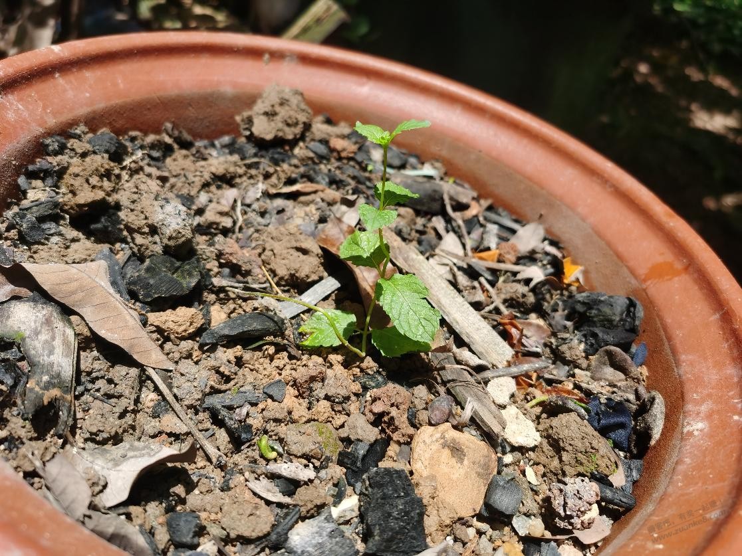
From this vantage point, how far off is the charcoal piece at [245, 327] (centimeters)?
24.3 cm
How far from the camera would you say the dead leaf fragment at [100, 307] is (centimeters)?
23.0 cm
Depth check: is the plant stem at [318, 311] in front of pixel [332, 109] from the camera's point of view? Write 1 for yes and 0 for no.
1
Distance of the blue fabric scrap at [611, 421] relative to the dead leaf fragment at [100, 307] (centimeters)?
16.9 cm
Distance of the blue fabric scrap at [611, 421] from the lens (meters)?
0.243 m
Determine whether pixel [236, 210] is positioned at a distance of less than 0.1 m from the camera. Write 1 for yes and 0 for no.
0
